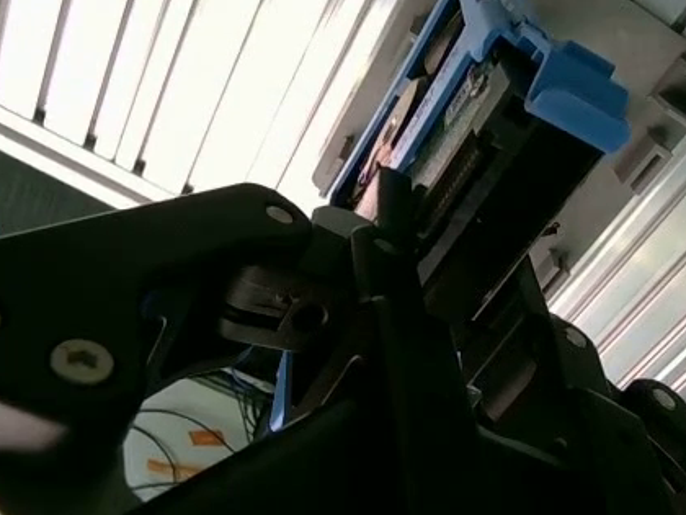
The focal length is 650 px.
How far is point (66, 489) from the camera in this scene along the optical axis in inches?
2.78

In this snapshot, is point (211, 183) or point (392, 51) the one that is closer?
point (392, 51)

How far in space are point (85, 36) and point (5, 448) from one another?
0.456 m

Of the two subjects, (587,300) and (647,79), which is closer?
(647,79)

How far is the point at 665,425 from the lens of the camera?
108mm

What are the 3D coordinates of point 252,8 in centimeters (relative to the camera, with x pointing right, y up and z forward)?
(-5.9, 16.4, 43.8)

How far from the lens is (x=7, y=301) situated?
7.5 cm

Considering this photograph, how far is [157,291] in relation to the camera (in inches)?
3.61

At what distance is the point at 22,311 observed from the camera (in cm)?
7.5

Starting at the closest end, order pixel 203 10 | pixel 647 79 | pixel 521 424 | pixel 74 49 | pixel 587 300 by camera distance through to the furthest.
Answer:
pixel 521 424 < pixel 647 79 < pixel 203 10 < pixel 74 49 < pixel 587 300

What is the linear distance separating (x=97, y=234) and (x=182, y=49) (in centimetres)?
40.2

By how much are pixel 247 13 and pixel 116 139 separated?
0.144 meters

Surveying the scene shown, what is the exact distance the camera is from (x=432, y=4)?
1.364ft

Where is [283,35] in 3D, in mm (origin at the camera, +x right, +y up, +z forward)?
(-39, 149, 444)

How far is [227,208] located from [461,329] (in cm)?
5.6

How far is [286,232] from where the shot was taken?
0.351 ft

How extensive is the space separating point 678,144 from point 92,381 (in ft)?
1.499

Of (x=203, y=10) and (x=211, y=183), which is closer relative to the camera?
(x=203, y=10)

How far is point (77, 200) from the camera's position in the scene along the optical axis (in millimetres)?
1518

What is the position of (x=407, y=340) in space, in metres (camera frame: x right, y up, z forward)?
(0.009, -0.012, 0.091)

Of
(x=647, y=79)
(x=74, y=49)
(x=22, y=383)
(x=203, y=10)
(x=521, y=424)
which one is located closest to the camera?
(x=22, y=383)

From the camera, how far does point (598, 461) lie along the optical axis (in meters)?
0.082

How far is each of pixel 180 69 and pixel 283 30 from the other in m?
0.081
